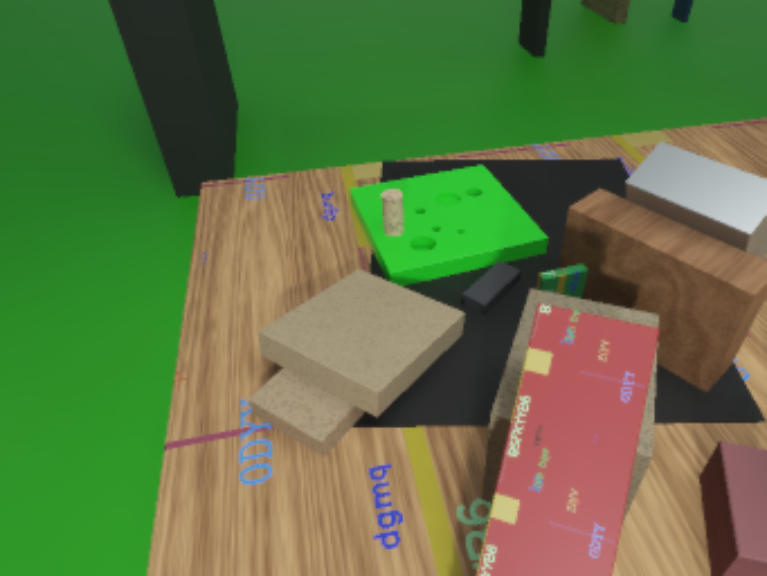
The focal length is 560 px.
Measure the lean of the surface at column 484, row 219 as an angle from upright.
90 deg
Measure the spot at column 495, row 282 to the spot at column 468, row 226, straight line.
0.078 m
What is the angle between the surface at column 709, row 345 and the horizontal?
90 deg
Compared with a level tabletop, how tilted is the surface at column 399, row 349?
10 deg
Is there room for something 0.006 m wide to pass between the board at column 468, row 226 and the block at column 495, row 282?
yes
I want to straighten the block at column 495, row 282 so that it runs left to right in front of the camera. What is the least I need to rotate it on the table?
49 deg
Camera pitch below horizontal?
40 deg
